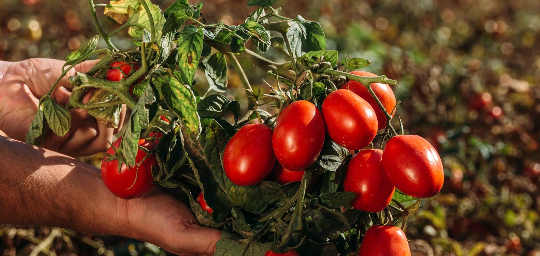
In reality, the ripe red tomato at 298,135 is 5 cm wide.
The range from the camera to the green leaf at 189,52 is 50 cm.
